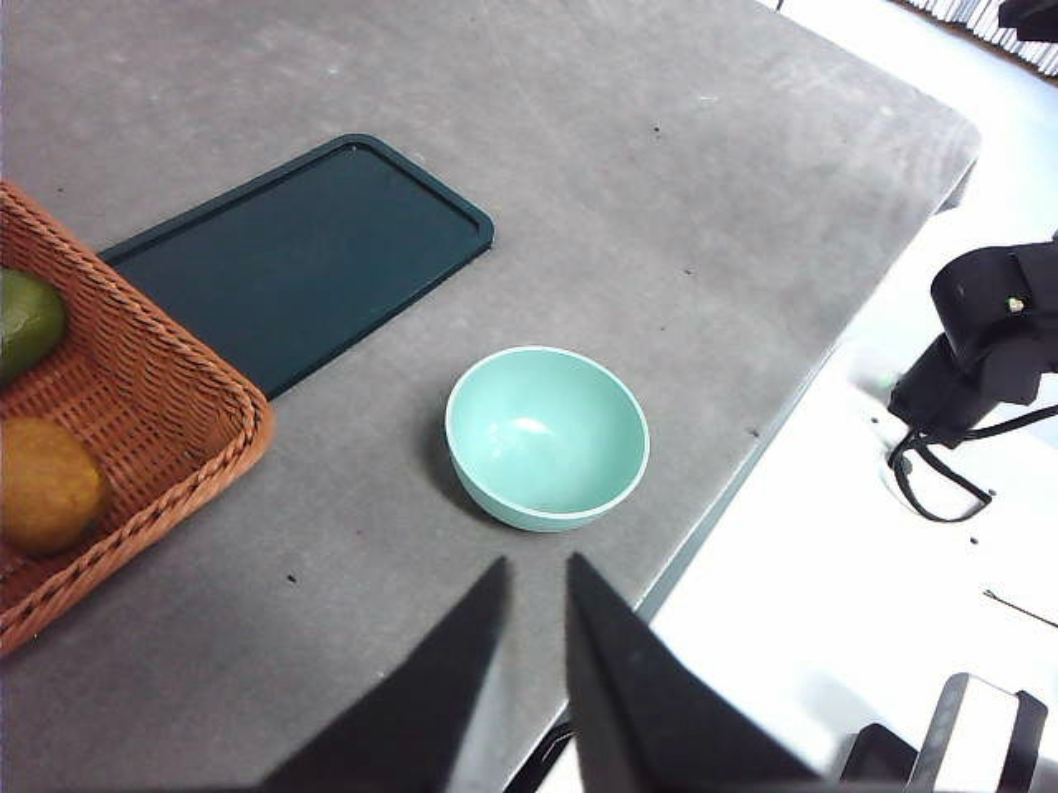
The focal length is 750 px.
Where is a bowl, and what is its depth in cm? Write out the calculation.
Location: (546, 433)
Opposite edges: (456, 474), (634, 398)
Apparent size = sqrt((634 - 456)^2 + (474 - 398)^2) = 194 px
Actual size: about 12.2 cm
Depth = focal length * actual size / apparent size = 750 * 12.2 / 194 = 47.2 cm
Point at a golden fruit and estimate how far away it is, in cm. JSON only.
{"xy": [48, 483], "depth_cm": 35.5}
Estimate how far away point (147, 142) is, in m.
0.586
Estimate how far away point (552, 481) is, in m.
0.472
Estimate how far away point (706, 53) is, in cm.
85.6
